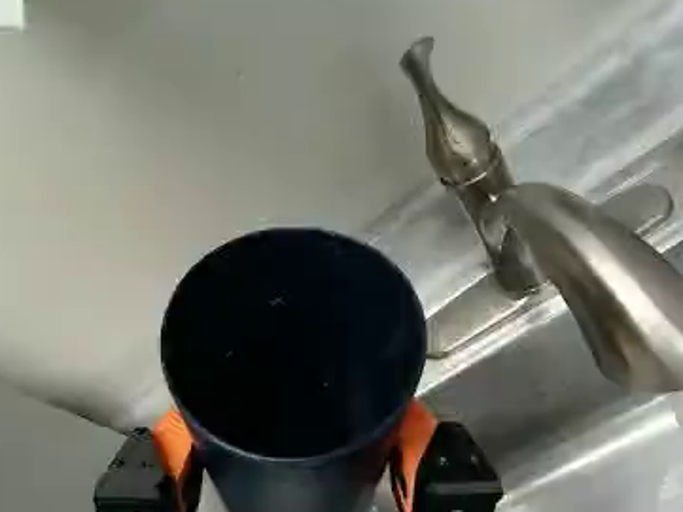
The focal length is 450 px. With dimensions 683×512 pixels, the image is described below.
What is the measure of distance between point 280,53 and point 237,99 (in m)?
0.051

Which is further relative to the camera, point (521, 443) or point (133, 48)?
point (521, 443)

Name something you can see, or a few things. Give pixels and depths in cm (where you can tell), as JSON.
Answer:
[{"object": "curved metal faucet", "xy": [625, 297], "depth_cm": 21.0}, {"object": "dark cup", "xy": [299, 399]}]

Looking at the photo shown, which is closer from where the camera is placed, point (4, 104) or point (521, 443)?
point (4, 104)

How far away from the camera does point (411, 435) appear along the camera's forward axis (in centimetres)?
14.6

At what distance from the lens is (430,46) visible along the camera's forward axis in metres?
0.303

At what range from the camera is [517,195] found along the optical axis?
0.275 metres

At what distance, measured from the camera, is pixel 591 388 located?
50.2 cm

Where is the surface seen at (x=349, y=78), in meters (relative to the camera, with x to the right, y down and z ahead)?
(0.005, -0.154, 0.434)

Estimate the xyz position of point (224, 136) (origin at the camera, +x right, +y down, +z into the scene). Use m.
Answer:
(-0.108, -0.107, 0.427)

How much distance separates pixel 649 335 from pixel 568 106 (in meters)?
0.344

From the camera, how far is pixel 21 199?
40.0cm

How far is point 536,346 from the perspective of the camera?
0.459 m

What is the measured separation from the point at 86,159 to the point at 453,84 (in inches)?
13.52

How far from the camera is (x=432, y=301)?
52.9 centimetres

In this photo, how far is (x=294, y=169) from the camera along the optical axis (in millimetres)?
465

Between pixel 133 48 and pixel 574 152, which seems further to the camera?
pixel 574 152

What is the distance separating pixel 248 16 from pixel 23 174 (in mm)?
237
